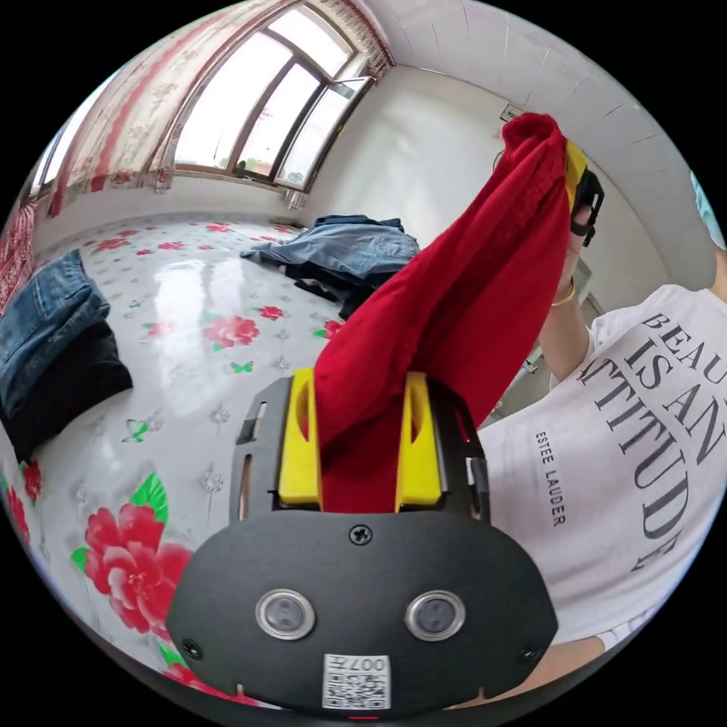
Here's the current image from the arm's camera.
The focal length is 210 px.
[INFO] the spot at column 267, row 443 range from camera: 74 mm
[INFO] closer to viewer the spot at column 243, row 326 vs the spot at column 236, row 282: The spot at column 243, row 326
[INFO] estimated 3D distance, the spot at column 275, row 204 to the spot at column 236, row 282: 1734 mm
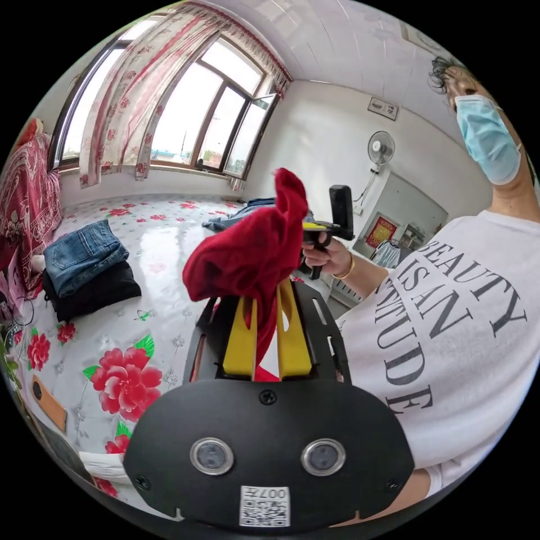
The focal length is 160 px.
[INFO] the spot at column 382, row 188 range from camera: 1766 mm
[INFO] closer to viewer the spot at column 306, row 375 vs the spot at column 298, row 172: The spot at column 306, row 375
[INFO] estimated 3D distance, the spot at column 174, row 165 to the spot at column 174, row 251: 1663 mm
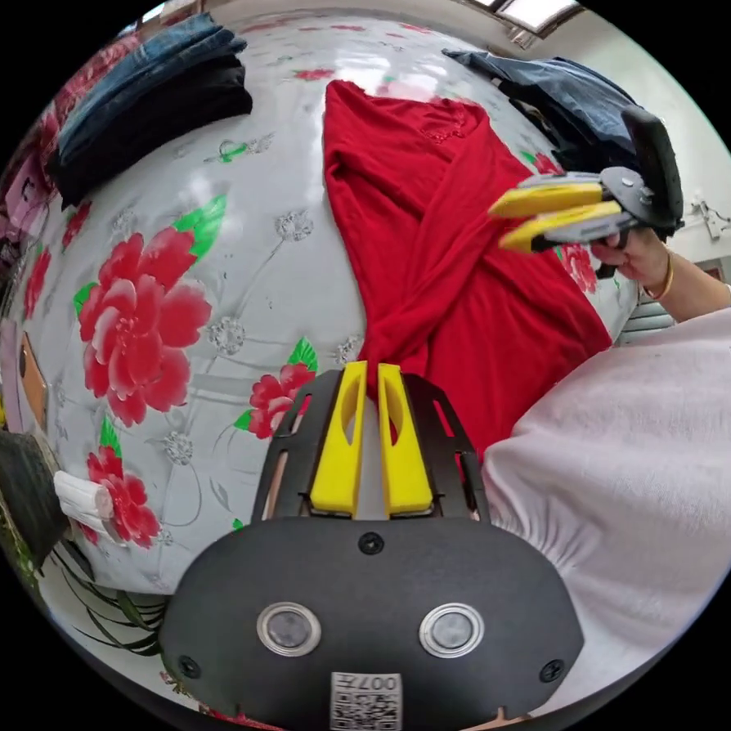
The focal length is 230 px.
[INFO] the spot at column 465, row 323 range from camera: 213 mm
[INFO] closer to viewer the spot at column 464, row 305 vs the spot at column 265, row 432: The spot at column 265, row 432
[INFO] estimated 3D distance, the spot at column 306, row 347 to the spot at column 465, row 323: 154 mm
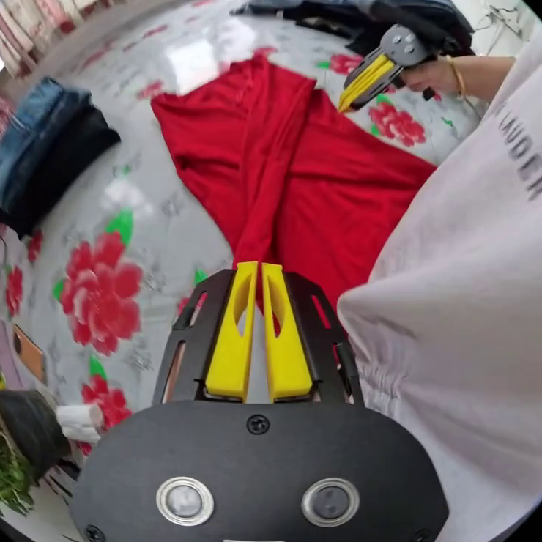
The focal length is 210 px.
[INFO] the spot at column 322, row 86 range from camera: 321 mm
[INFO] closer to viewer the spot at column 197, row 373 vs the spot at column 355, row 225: The spot at column 197, row 373
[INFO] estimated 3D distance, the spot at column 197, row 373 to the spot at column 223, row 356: 12 mm
